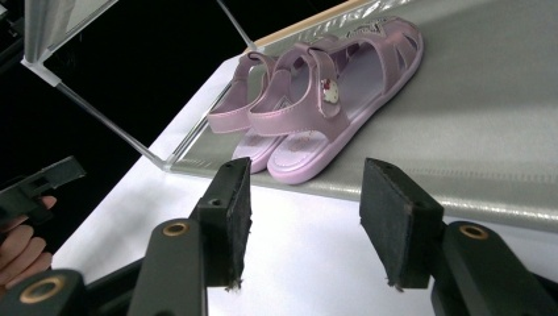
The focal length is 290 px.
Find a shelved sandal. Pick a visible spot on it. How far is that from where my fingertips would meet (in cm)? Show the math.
Where the fingertips would meet: pixel (301, 174), depth ≈ 11.2 cm
Shelved sandal: pixel (365, 66), depth ≈ 24.8 cm
Forward = object depth − fingertip depth = 24.8 − 11.2 = 13.6 cm
Right of the fingertips ≈ 6.6 cm
Down from the fingertips ≈ -8.6 cm
Straight-line distance = √(forward² + right² + down²) = √(13.6² + 6.6² + (-8.6)²) = 17.4 cm
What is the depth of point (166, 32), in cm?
115.2
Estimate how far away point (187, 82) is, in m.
1.231
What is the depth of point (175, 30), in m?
1.173
